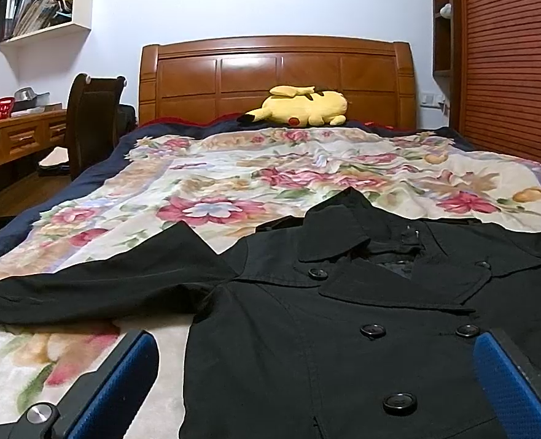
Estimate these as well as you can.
Say whether the point at <291, 29> sits closer to the lens than the point at <479, 62> does. True or false?

false

What's the straight distance from the point at <479, 62> over to the point at <299, 286>? I need it in centimetres. A rough figure will do. Spell it out.

one hundred forty-four centimetres

Can you tell how far the point at <486, 73> is from the camera? I need it in centimetres. A rough figure will do. Spell it out.

one hundred twenty-eight centimetres

What's the depth of the point at <281, 72> in this frame? I need it in centimetres. A rough figure will do. Spell it out.

one hundred seventy-one centimetres

Is the point at <373, 425> at a shallower depth than the point at <299, 286>? True or false?

true

The point at <373, 425> from the point at <291, 29>, distance? I need it in centimetres. A rough figure will do. Spell it out.

one hundred eighty-six centimetres

Distance, the point at <281, 72> to the point at <49, 328>? I need it in centimetres. A rough figure will do. Spell it out.

one hundred sixty-two centimetres

Please tell me the depth of the point at <49, 328> as seen from the camera. I need it in centimetres. A rough figure will do. Spell it out.

thirty-three centimetres

